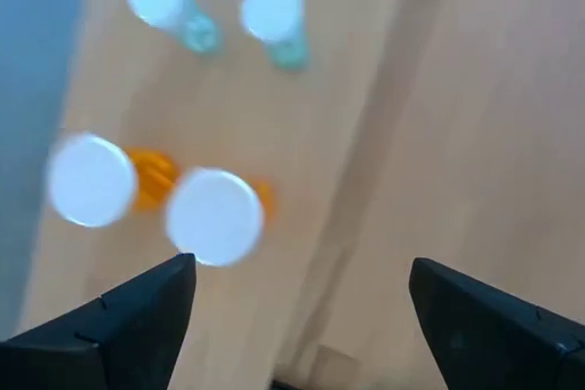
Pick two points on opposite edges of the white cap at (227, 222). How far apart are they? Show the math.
Actual span ≈ 4.7 cm
Opposite edges: (172, 195), (259, 239)
Apparent span = √((259 − 172)² + (239 − 195)²) = 97 px
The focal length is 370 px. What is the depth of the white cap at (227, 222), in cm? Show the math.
Distance = focal length × actual span / apparent span = 370 × 4.7 / 97 = 17.9 cm
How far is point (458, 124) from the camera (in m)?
0.342
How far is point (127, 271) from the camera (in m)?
0.261
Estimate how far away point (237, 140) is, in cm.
23.4
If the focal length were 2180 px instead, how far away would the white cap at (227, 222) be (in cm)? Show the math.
Distance = focal length × actual span / apparent span = 2180 × 4.7 / 97 = 105.6 cm
